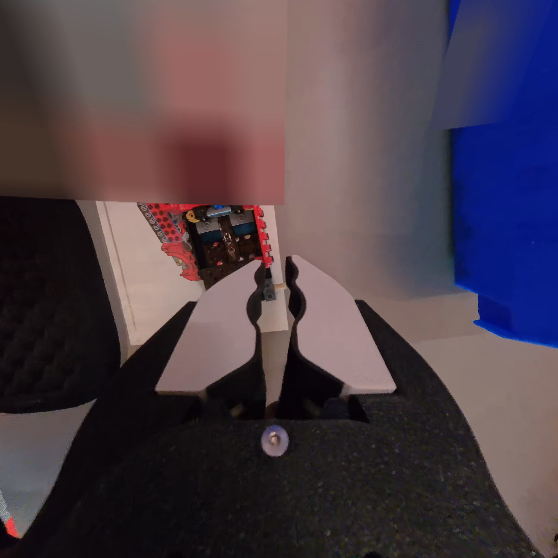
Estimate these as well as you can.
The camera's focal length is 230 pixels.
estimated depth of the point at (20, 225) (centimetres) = 15.7
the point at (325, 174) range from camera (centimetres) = 16.7
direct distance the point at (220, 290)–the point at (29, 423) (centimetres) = 25.1
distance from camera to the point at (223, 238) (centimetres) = 16.7
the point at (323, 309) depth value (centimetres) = 9.0
